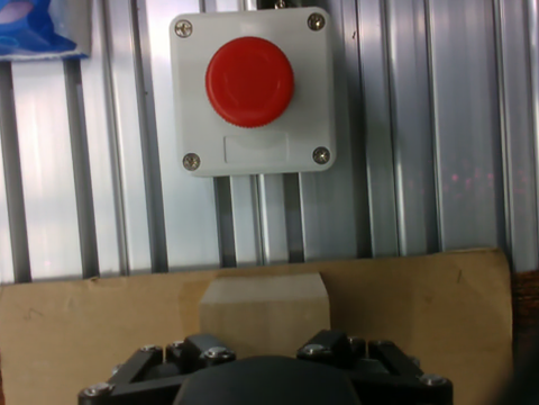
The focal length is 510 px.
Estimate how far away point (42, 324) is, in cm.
29.1
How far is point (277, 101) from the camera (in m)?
0.19
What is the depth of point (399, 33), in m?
0.28
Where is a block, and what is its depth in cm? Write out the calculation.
Location: (263, 306)
Endpoints: (200, 320), (329, 312)
Size in pixels = sqrt((329 - 200)^2 + (320 - 312)^2) = 129 px
Physical size ≈ 5.3 cm
Depth = focal length * physical size / size in pixels = 510 * 5.3 / 129 = 21.0 cm
